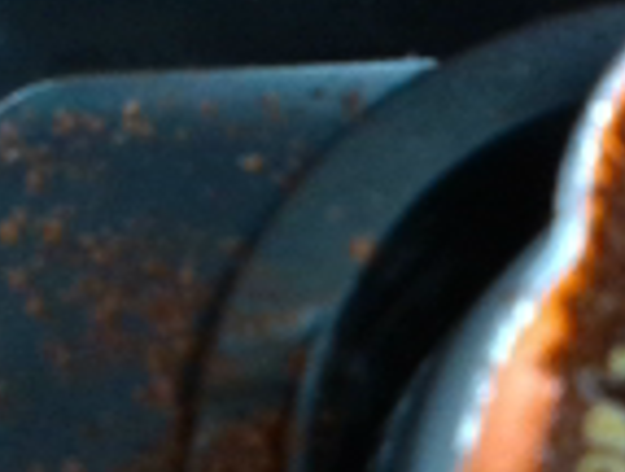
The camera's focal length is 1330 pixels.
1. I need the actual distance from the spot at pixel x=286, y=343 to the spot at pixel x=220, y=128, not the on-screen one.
1.9 cm
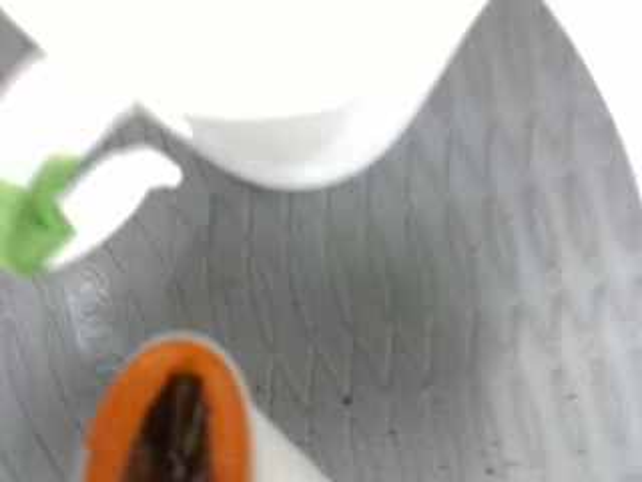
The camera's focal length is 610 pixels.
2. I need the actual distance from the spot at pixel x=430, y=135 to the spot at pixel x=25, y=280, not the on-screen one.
10.5 cm
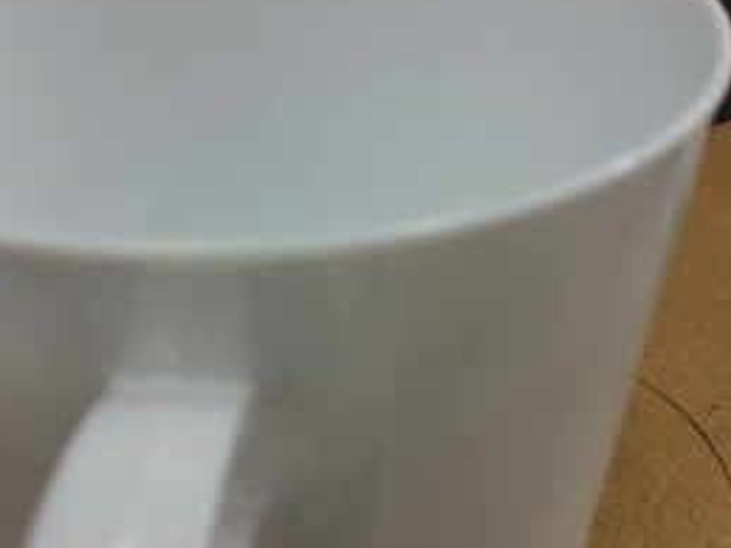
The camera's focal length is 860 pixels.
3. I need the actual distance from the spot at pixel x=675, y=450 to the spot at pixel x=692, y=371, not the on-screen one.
8.2 cm
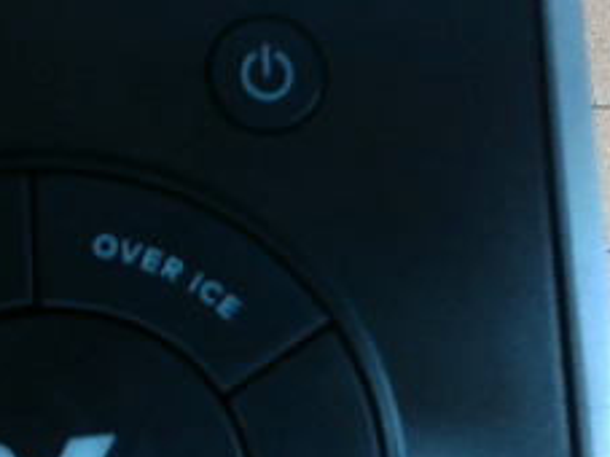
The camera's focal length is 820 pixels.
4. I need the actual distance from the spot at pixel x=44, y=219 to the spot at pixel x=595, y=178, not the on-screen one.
5.8 cm
